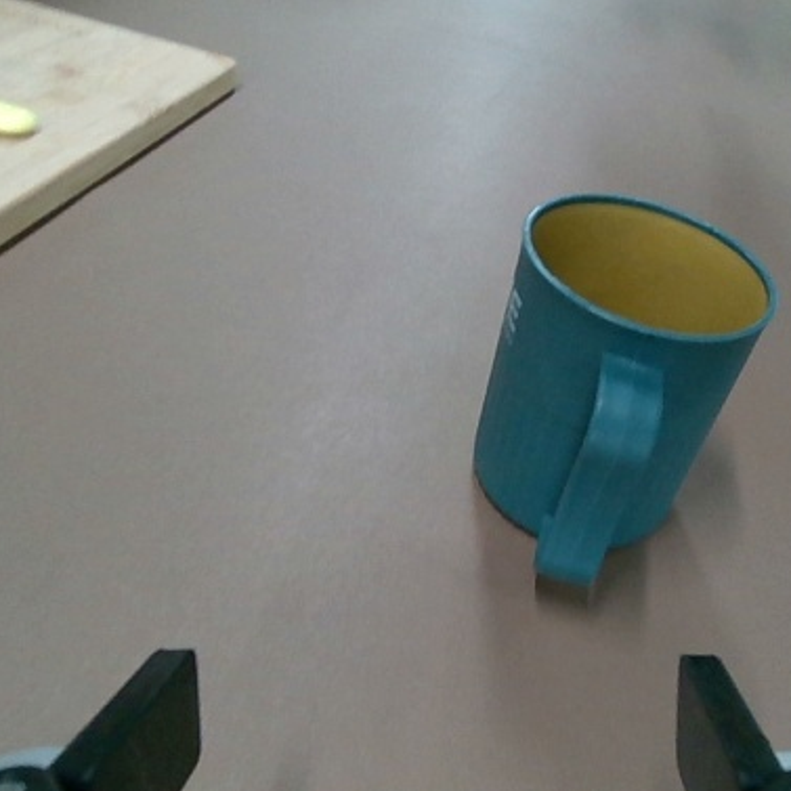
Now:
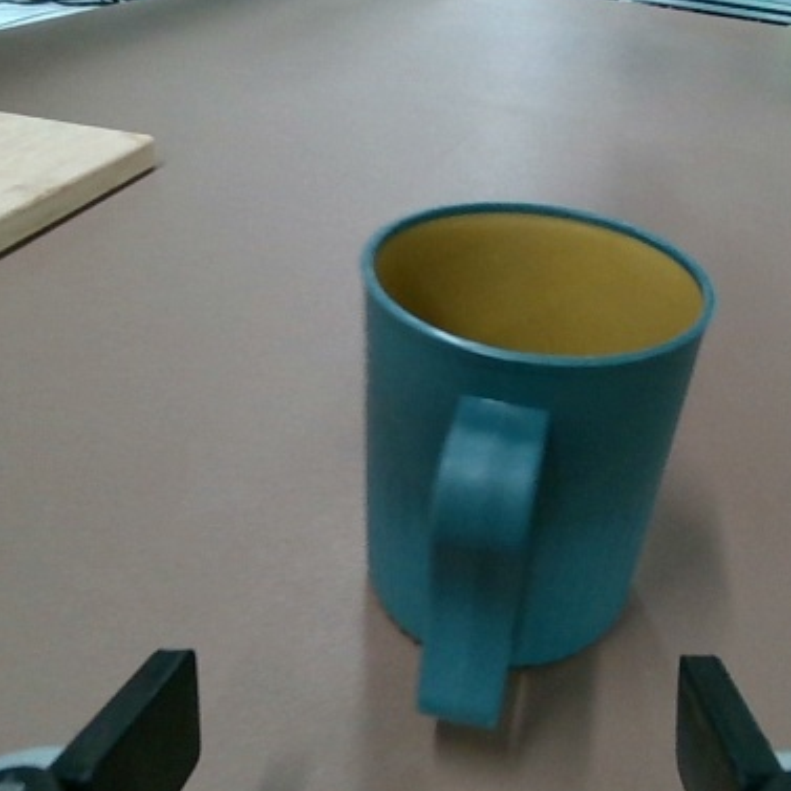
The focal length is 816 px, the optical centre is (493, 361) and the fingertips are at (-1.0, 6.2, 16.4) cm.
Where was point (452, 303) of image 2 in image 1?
[586, 274]
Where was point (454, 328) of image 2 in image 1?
[591, 297]
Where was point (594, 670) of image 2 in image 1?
[646, 557]
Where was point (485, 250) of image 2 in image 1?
[610, 234]
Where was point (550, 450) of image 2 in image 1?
[664, 400]
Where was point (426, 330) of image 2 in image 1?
[574, 298]
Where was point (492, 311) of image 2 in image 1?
[615, 284]
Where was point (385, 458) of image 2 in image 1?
[520, 391]
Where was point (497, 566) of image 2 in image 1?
[623, 479]
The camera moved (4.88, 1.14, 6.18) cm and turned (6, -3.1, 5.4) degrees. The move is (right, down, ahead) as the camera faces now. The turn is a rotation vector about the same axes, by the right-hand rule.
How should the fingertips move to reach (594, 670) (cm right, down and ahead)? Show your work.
Same point in image 1: (646, 557)
Lens distortion: small
With the camera's turn undone = (646, 557) rotated by (-6, 3.1, -5.4) degrees = (720, 635)
Parallax in x = 720 - 594 = 126 px
Pixels from centre = 720 - 493 = 227 px
Depth = (focal length × move right - pixels from centre × move ahead) / parallax = (816 × 4.88 - 227 × 6.18) / 126 = (3982.08 - 1402.86) / 126 = 2579.22 / 126 = 20.5 cm
Right of the camera = (x - centre x) × depth / focal length = (594 - 493) × 20.5 / 816 = 2.5 cm
Down from the camera = (y - centre y) × depth / focal length = (670 - 361) × 20.5 / 816 = 7.8 cm
Offset = (right, down, depth) - fingertips = (2.5, 7.8, 20.5) - (-1.0, 6.2, 16.4) = (3.5, 1.6, 4.1) cm
Between the fingers? no
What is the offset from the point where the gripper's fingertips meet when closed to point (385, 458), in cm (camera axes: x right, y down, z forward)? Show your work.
Same point in image 1: (520, 391)
Lens distortion: small
With the camera's turn undone = (520, 391) rotated by (-6, 3.1, -5.4) degrees = (572, 473)
Parallax in x = 572 - 385 = 187 px
Pixels from centre = 572 - 493 = 79 px
Depth = (focal length × move right - pixels from centre × move ahead) / parallax = (816 × 4.88 - 79 × 6.18) / 187 = (3982.08 - 488.22) / 187 = 3493.86 / 187 = 18.7 cm
Right of the camera = (x - centre x) × depth / focal length = (385 - 493) × 18.7 / 816 = -2.5 cm
Down from the camera = (y - centre y) × depth / focal length = (458 - 361) × 18.7 / 816 = 2.2 cm
Offset = (right, down, depth) - fingertips = (-2.5, 2.2, 18.7) - (-1.0, 6.2, 16.4) = (-1.5, -4.0, 2.3) cm
Between the fingers? no
